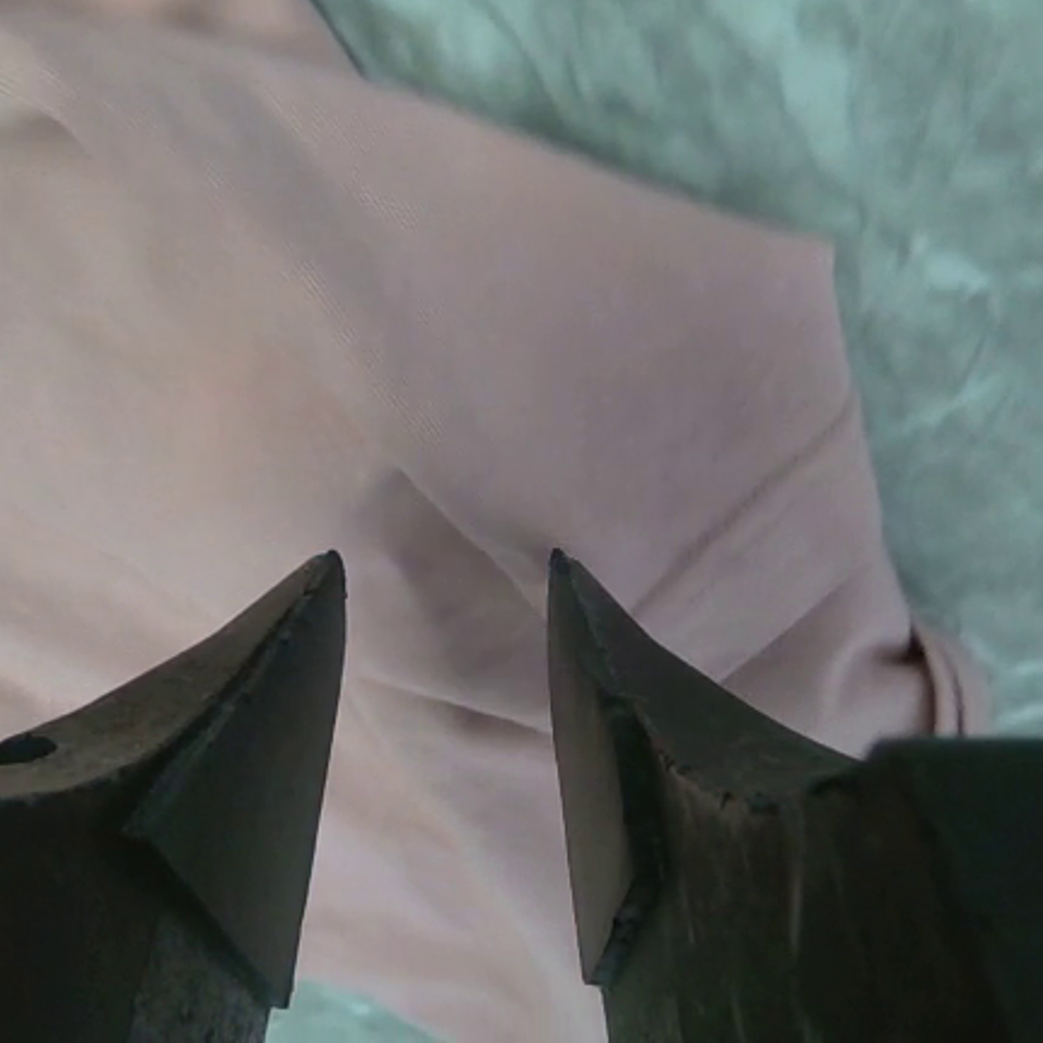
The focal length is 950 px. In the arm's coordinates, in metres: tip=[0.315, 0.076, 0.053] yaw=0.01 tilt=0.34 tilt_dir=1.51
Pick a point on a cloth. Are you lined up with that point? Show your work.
Cloth: at (100, 307)
Where the gripper would land: (444, 478)
Offset right in the picture ≈ -0.059 m
Offset up in the picture ≈ 0.032 m
Picture right, in the arm's axes = (cos(yaw), sin(yaw)) = (cos(0.01), sin(0.01)) = (1.000, 0.010)
Picture up, in the arm's axes = (-sin(yaw), cos(yaw)) = (-0.010, 1.000)
Move = offset right · picture right + offset up · picture up = -0.059 · (1.000, 0.010) + 0.032 · (-0.010, 1.000) = (-0.059, 0.031) m
Goal = tip + move = (0.315, 0.076) + (-0.059, 0.031) = (0.256, 0.107) m
Length of the move = √((-0.059)² + 0.031²) = 0.067 m
Lined up (within 0.02 m)? 0.067 ≥ 0.02, so no
